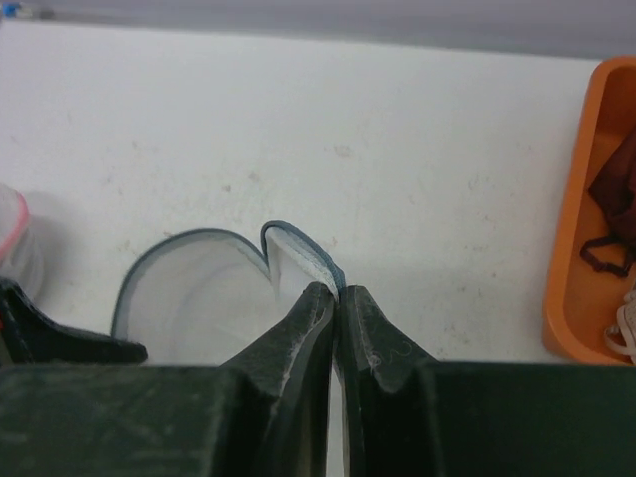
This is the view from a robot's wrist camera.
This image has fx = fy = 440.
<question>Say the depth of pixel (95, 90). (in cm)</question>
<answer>66.2 centimetres.</answer>
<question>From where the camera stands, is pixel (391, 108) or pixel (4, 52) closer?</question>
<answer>Pixel (391, 108).</answer>
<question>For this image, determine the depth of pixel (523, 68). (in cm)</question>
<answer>62.2 centimetres.</answer>
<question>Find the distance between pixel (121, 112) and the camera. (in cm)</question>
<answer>63.9 centimetres.</answer>
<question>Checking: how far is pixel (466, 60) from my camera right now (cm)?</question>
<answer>63.6 centimetres.</answer>
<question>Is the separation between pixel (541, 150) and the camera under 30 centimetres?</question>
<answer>No.</answer>
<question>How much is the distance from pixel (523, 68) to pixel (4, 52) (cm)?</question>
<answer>80.7 centimetres.</answer>
